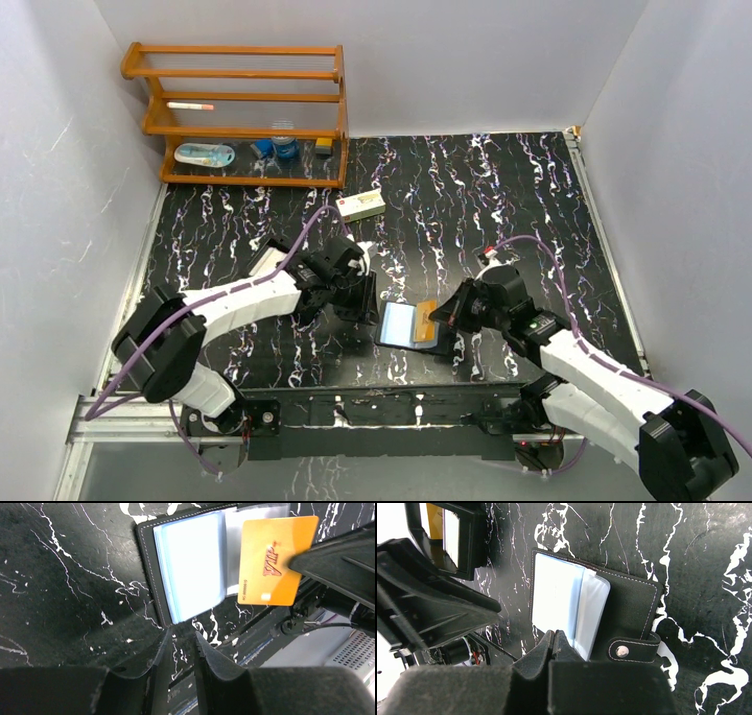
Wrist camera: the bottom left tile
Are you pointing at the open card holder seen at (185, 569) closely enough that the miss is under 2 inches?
yes
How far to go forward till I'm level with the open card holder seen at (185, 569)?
Estimated 2.4 inches.
